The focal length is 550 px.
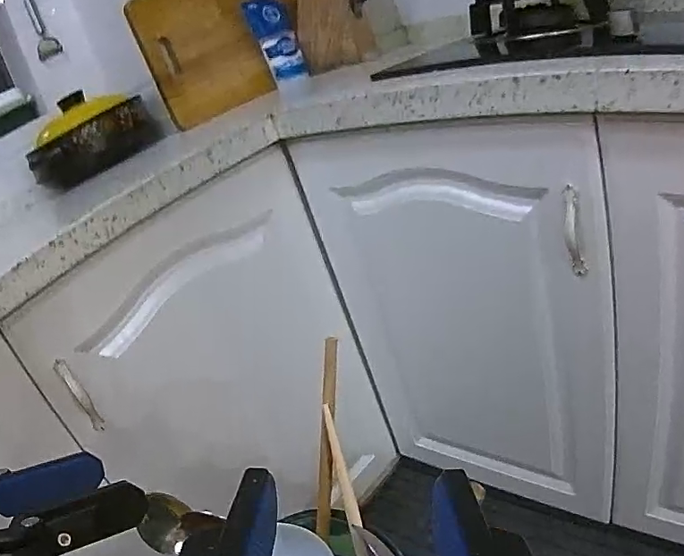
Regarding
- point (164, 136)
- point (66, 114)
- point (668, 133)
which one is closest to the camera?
point (668, 133)

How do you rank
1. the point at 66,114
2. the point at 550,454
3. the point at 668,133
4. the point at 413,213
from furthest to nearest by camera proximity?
the point at 66,114
the point at 550,454
the point at 413,213
the point at 668,133

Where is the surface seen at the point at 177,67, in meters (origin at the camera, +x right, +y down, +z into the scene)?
(-0.300, -0.396, 0.938)

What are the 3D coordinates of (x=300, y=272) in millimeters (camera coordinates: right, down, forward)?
(-63, -9, 844)

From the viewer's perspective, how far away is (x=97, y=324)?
1.991ft

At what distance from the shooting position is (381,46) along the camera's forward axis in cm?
109.8

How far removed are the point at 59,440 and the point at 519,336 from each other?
1.963 feet

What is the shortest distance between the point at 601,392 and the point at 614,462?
5.44 inches

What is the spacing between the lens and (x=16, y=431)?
534 millimetres

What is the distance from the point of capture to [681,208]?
467 millimetres

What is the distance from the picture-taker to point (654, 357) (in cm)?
57.2

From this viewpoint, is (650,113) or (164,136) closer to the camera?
(650,113)

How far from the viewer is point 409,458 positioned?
1.12 meters

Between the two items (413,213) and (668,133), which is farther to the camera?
(413,213)

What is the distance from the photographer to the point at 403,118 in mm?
608

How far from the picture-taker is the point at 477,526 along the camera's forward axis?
9.6cm

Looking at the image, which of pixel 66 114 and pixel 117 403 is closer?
pixel 117 403

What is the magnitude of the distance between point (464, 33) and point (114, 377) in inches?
37.79

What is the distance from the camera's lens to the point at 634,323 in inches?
22.45

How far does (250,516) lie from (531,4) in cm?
84.9

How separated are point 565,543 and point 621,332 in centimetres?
45.0

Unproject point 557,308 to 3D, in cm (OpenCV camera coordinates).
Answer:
(26.2, 3.3, 63.6)

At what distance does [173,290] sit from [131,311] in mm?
64
